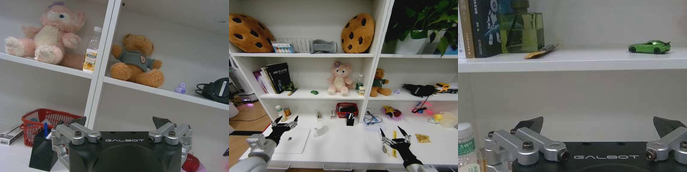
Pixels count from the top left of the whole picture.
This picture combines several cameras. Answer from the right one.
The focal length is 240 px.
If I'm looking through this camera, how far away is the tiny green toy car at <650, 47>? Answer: Approximately 44cm.
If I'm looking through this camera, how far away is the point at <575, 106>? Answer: Approximately 69cm.
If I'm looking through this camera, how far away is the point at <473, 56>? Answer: Approximately 49cm.
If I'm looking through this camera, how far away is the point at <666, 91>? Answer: Approximately 64cm.
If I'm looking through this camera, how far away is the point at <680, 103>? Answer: Approximately 65cm.
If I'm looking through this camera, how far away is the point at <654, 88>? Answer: Approximately 65cm.
